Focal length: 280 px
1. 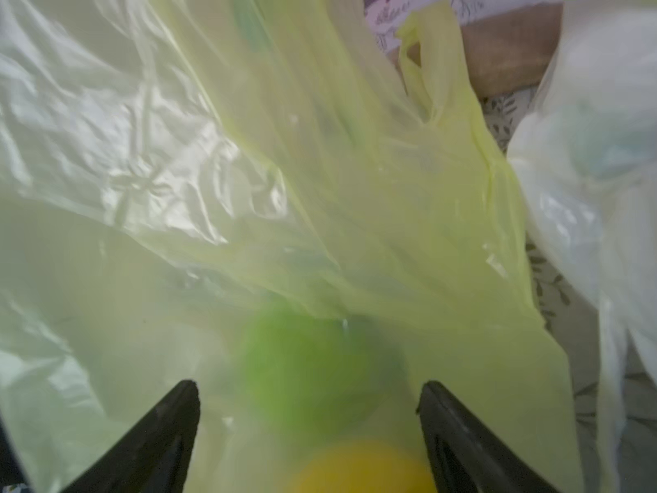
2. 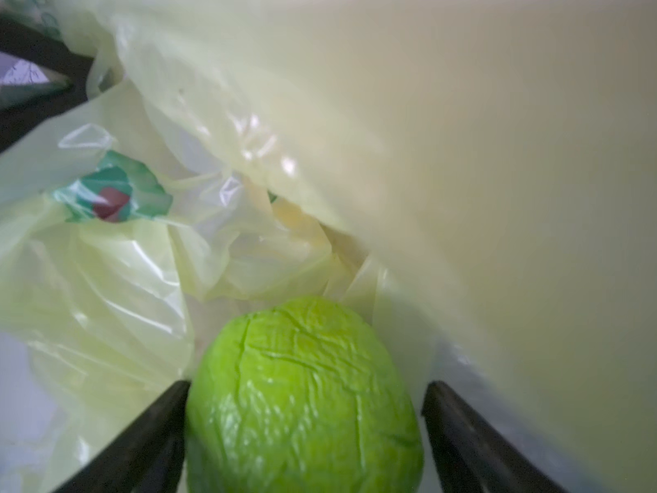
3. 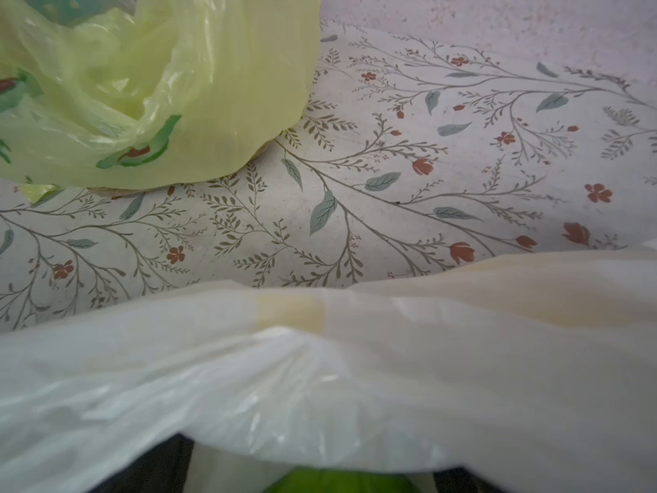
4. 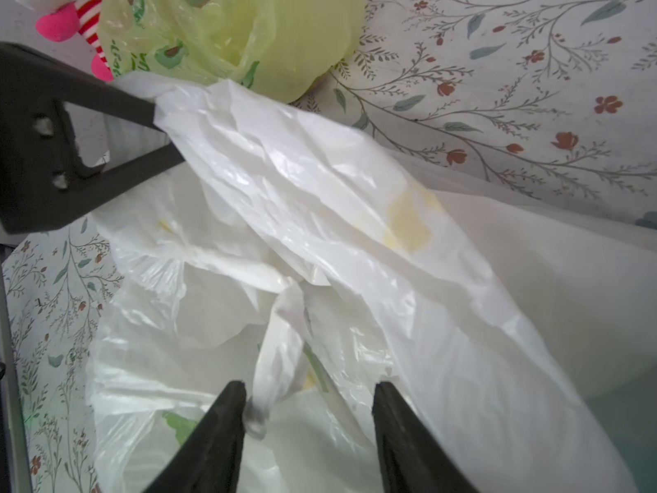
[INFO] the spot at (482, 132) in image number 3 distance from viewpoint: 241 mm
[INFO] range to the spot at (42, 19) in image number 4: 304 mm
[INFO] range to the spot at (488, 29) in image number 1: 223 mm
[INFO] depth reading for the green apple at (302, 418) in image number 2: 71 mm
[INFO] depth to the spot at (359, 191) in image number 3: 218 mm
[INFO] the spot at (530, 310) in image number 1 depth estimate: 163 mm
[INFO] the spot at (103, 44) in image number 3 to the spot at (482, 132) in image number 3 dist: 275 mm
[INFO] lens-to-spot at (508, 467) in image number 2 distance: 64 mm
